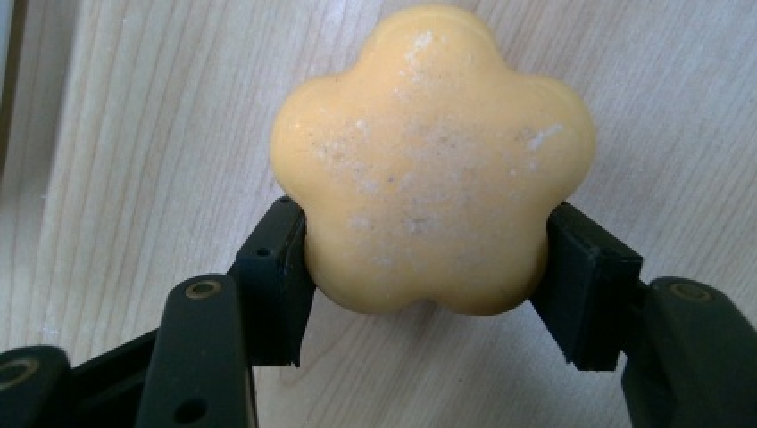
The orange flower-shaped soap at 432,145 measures 55 mm across.
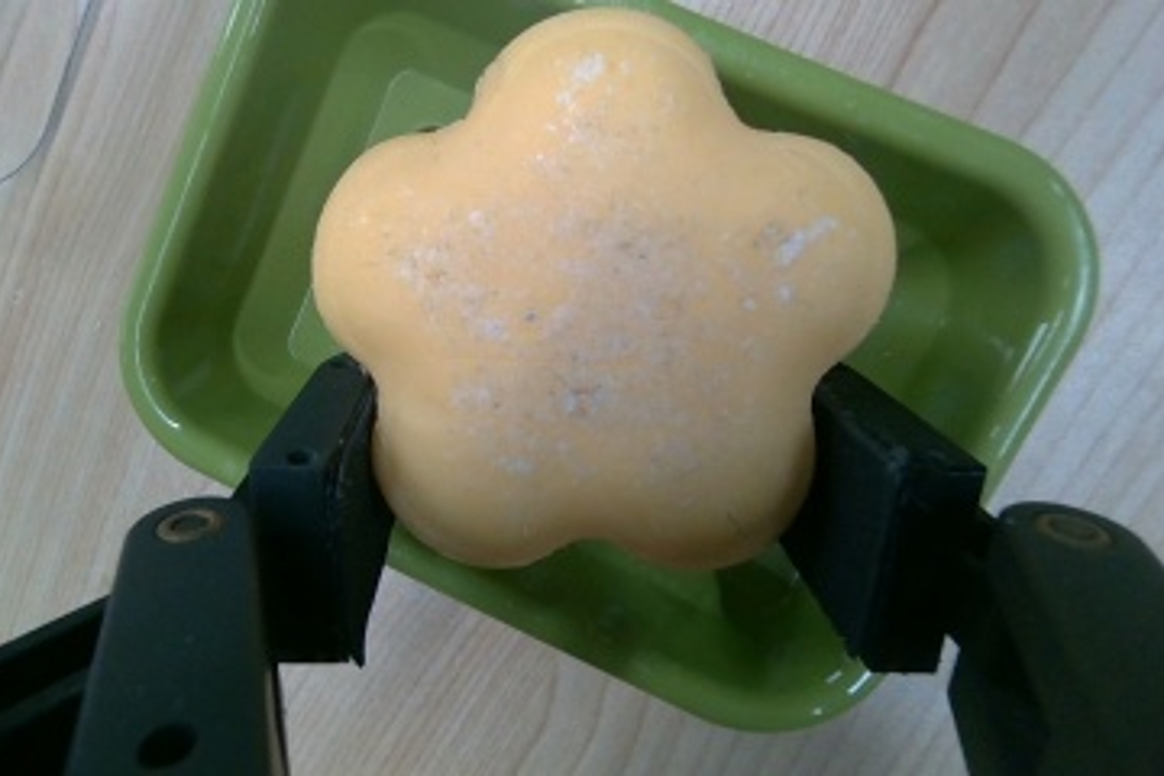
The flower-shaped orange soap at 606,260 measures 55 mm across.
